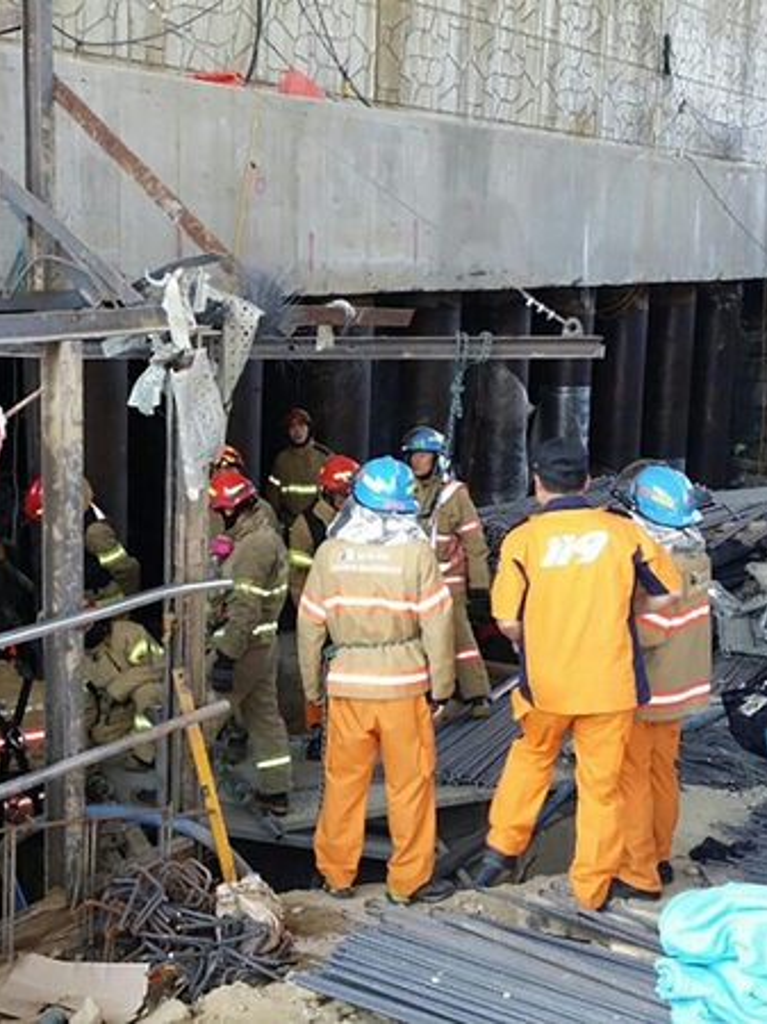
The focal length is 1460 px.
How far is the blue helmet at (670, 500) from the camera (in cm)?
651.2
